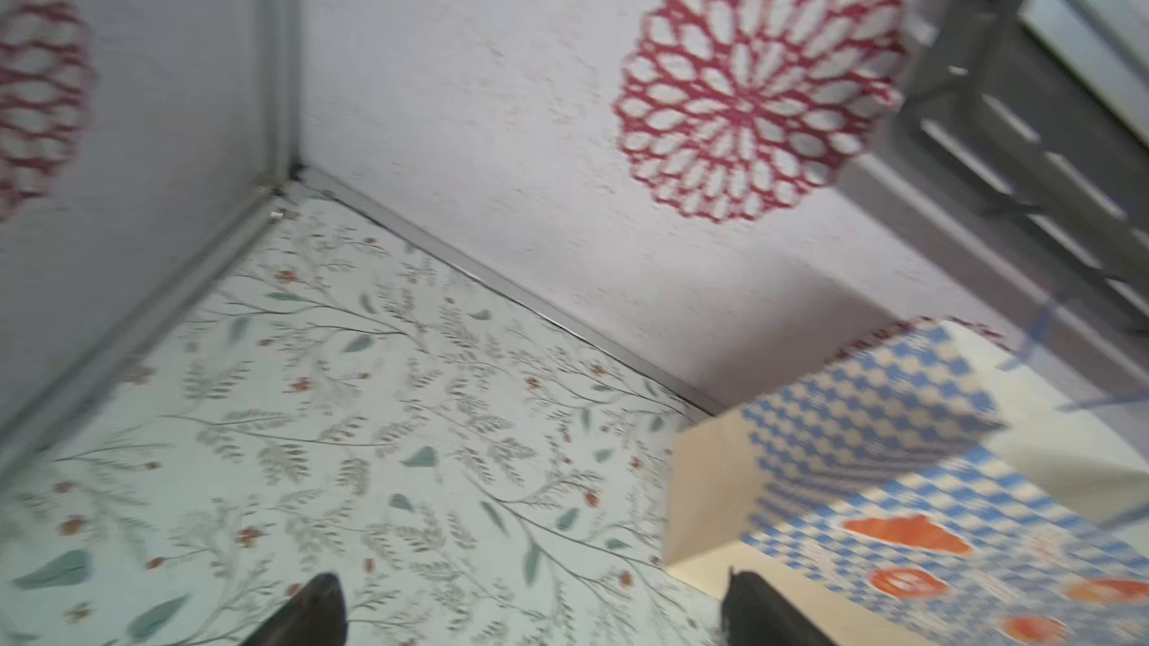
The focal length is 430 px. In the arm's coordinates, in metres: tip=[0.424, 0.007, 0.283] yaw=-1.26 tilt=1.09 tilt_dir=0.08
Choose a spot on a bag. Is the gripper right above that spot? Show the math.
Bag: at (908, 486)
Going straight down, the gripper lands at: (375, 638)
Error right in the image: about 0.278 m
Error up in the image: about 0.069 m
Image right, in the arm's axes = (cos(yaw), sin(yaw)) = (cos(-1.26), sin(-1.26)) = (0.306, -0.952)
Image up, in the arm's axes = (-sin(yaw), cos(yaw)) = (0.952, 0.306)
Move = error right * image right + error up * image up = 0.278 * (0.306, -0.952) + 0.069 * (0.952, 0.306) = (0.151, -0.244) m
Goal = tip + move = (0.424, 0.007) + (0.151, -0.244) = (0.575, -0.237) m
Distance to move = sqrt(0.151^2 + (-0.244)^2) = 0.287 m
Lined up (within 0.02 m)? 0.287 >= 0.02, so no
